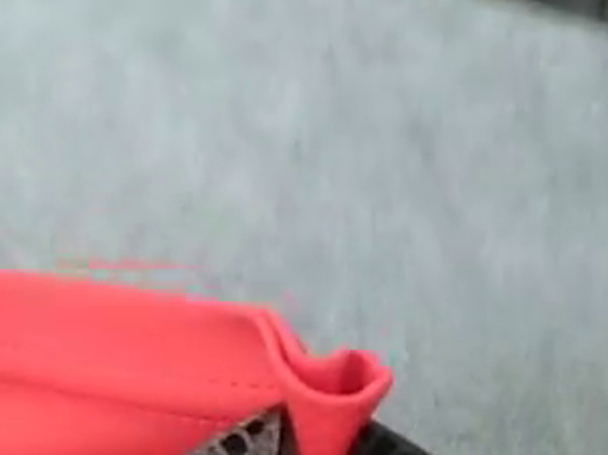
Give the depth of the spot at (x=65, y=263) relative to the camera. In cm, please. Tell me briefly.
Estimated at 35.4 centimeters.

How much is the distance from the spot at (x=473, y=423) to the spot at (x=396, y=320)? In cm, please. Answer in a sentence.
My estimate is 4.7 centimeters.

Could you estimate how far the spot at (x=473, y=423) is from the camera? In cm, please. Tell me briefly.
About 31.9 centimeters from the camera.

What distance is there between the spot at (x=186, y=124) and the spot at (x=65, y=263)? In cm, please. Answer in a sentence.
The distance is about 7.4 centimeters.

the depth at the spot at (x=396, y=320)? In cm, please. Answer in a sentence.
The camera is 33.7 centimeters from the spot at (x=396, y=320).

